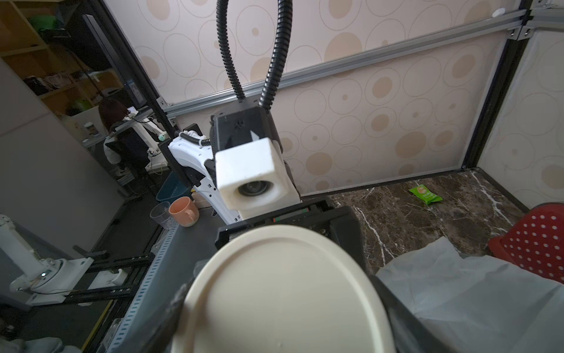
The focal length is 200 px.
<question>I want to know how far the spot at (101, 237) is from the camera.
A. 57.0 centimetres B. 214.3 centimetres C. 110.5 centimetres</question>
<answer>B</answer>
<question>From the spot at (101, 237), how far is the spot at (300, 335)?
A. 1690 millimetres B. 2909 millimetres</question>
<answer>B</answer>
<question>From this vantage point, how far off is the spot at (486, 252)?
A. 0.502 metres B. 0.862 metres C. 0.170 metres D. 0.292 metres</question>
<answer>A</answer>
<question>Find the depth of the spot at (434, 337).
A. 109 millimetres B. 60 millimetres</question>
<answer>B</answer>
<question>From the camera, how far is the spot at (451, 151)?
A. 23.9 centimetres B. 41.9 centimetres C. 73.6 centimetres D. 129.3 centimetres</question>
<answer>C</answer>
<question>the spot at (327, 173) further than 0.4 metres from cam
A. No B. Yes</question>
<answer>B</answer>
